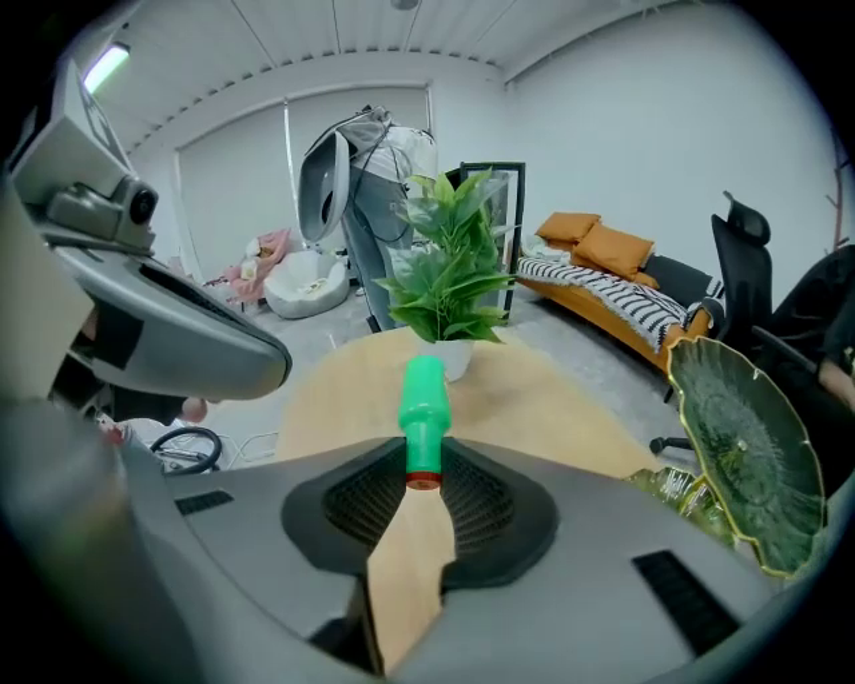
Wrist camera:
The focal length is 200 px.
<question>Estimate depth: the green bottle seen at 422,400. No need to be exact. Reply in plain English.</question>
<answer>123mm from the camera.</answer>
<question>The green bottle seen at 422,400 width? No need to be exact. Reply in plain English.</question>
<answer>32mm or so.</answer>
